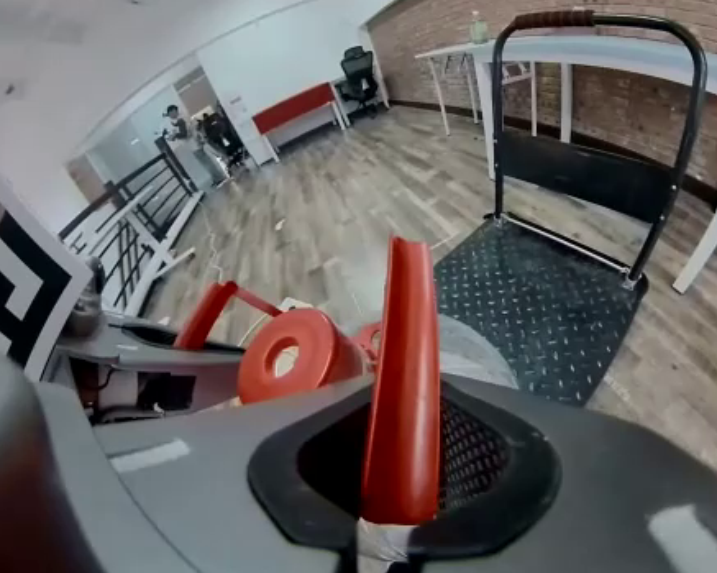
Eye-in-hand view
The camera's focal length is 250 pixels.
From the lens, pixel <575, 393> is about 403mm away.
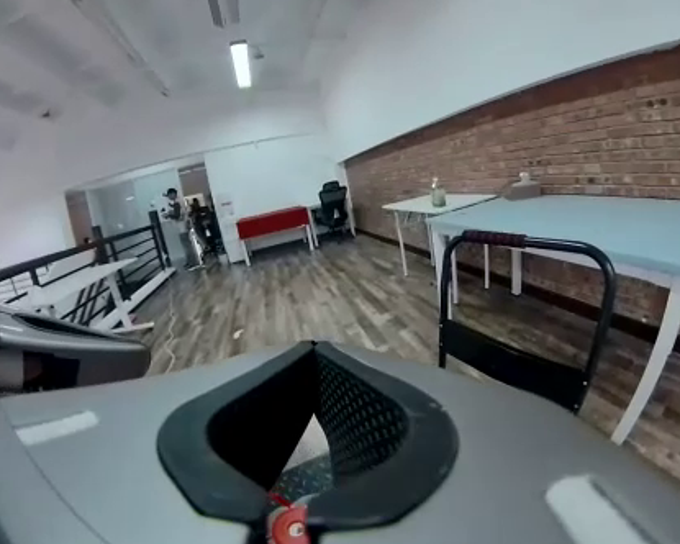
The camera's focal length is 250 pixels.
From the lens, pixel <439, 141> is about 1988mm away.
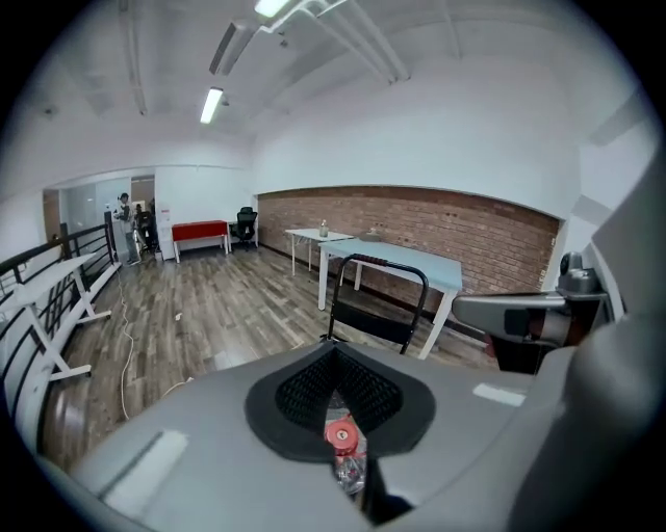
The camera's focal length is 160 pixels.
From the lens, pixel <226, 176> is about 3152mm away.
